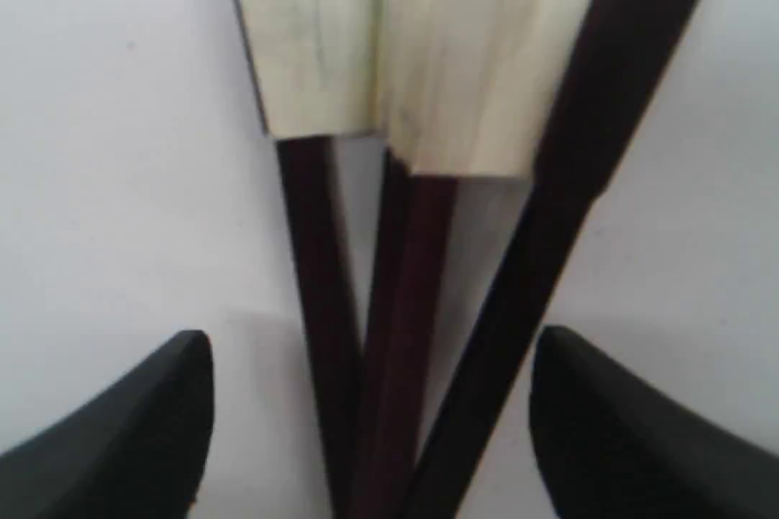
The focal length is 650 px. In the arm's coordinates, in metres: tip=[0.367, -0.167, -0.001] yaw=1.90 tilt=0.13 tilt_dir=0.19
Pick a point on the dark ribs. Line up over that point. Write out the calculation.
Dark ribs: at (405, 302)
Going straight down, the gripper lands at: (370, 379)
Error right in the picture ~ 0.006 m
Error up in the picture ~ 0.019 m
Picture right, in the arm's axes = (cos(yaw), sin(yaw)) = (cos(1.90), sin(1.90)) = (-0.323, 0.946)
Picture up, in the arm's axes = (-sin(yaw), cos(yaw)) = (-0.946, -0.323)
Move = error right * picture right + error up * picture up = 0.006 * (-0.323, 0.946) + 0.019 * (-0.946, -0.323) = (-0.020, 0.000) m
New position = tip + move = (0.367, -0.167) + (-0.020, 0.000) = (0.347, -0.167) m
Length of the move = sqrt((-0.020)**2 + 0.000**2) = 0.02000 m
Already lined up (within 0.02 m)? 0.02000 >= 0.02, so no
